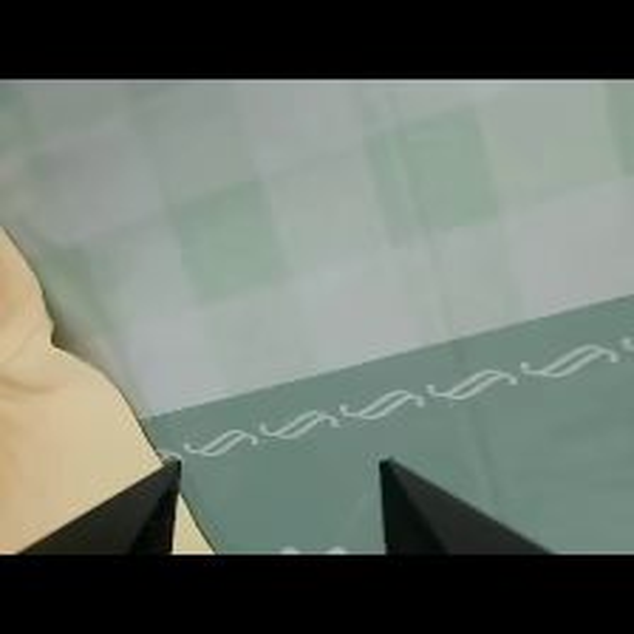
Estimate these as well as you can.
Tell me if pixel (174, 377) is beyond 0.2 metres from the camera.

yes

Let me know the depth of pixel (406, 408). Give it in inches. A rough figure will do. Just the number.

11

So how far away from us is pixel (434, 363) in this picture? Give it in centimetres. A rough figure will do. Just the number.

26

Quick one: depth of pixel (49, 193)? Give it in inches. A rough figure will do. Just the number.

11

